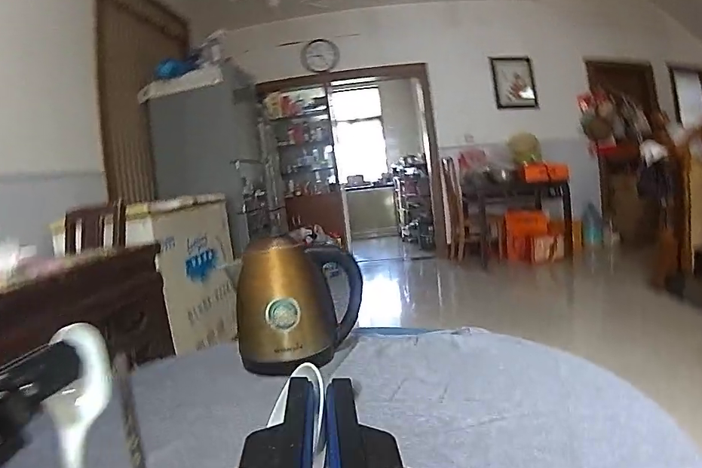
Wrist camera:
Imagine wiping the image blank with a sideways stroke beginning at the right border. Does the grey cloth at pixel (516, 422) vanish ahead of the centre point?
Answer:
yes
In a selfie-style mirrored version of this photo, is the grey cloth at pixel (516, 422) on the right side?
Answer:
no
